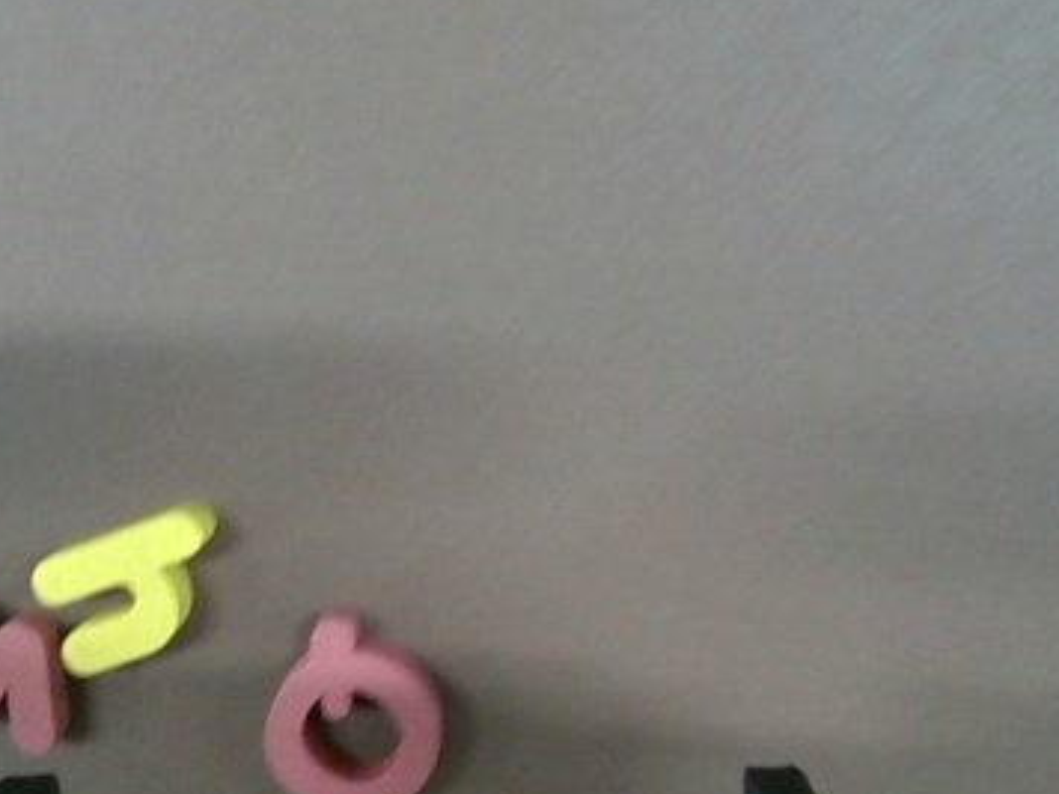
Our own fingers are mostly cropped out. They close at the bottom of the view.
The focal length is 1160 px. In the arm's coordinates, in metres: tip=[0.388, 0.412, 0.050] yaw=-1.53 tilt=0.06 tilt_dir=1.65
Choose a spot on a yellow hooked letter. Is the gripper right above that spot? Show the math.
Yellow hooked letter: pixel (171, 602)
Going straight down, the gripper lands at: (440, 650)
Error right in the picture: about -0.048 m
Error up in the picture: about 0.012 m
Picture right, in the arm's axes = (cos(yaw), sin(yaw)) = (cos(-1.53), sin(-1.53)) = (0.041, -0.999)
Picture up, in the arm's axes = (-sin(yaw), cos(yaw)) = (0.999, 0.041)
Move = error right * picture right + error up * picture up = -0.048 * (0.041, -0.999) + 0.012 * (0.999, 0.041) = (0.010, 0.048) m
New position = tip + move = (0.388, 0.412) + (0.010, 0.048) = (0.398, 0.460) m
Length of the move = sqrt(0.010^2 + 0.048^2) = 0.049 m
Lined up (within 0.02 m)? 0.049 >= 0.02, so no
